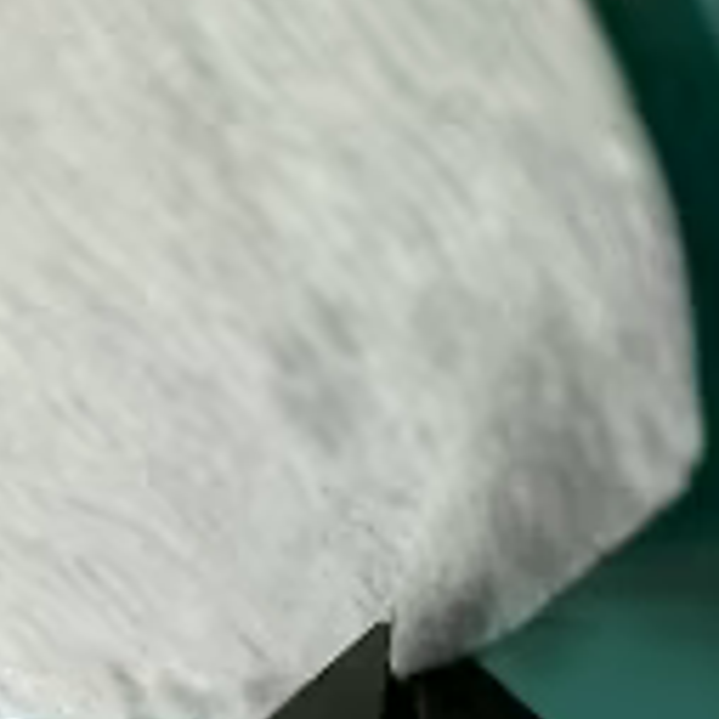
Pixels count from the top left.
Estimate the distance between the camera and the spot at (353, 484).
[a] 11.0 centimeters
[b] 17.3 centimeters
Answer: b
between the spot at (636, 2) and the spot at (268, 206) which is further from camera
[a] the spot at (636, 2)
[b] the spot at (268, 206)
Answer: b
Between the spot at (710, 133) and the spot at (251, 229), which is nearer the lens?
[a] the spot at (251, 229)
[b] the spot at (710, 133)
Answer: b
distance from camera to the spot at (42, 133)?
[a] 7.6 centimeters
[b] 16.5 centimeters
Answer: b
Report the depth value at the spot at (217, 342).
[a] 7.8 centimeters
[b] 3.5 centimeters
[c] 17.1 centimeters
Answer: c
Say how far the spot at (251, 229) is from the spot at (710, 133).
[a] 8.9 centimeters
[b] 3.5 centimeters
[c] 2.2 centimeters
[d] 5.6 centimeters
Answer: d
